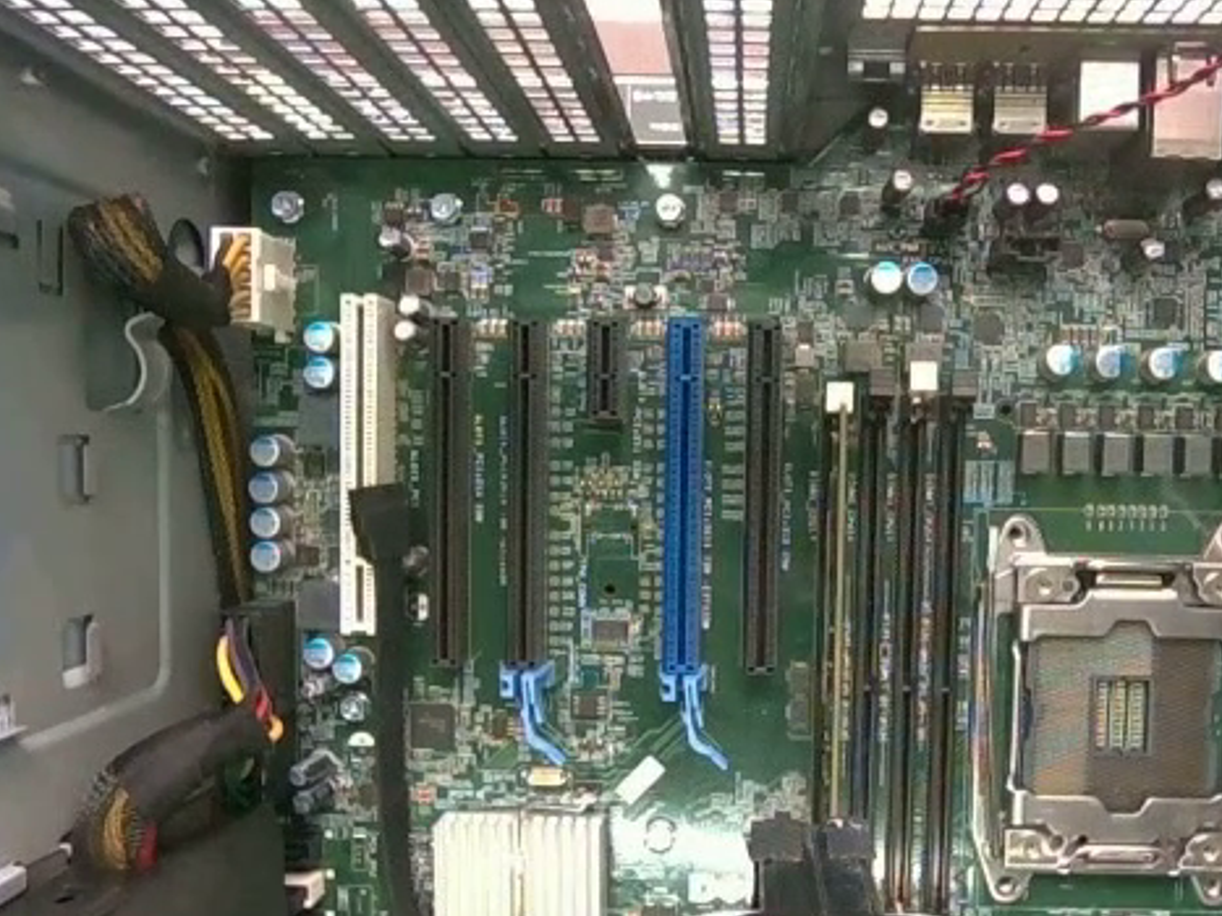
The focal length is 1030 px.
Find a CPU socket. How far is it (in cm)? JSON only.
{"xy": [1118, 728], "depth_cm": 27.3}
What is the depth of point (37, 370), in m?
0.20
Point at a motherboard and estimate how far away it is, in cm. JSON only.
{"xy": [851, 493], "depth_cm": 27.2}
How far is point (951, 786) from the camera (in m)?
0.27
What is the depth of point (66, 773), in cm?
21.3
